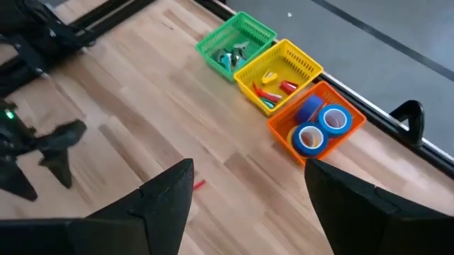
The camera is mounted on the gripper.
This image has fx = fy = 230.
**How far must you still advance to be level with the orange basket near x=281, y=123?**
Estimated 0.341m.

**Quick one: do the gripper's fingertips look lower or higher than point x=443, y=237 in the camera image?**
In the camera image, the gripper's fingertips appear higher than point x=443, y=237.

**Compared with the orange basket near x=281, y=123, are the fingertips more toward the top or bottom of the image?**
The fingertips are nearer the bottom of the image than the orange basket near x=281, y=123.

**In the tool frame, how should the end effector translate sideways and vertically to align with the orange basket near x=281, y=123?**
The sideways and vertical offset from the gripper's axis to the orange basket near x=281, y=123 is 0.088m to the right and 0.099m down.

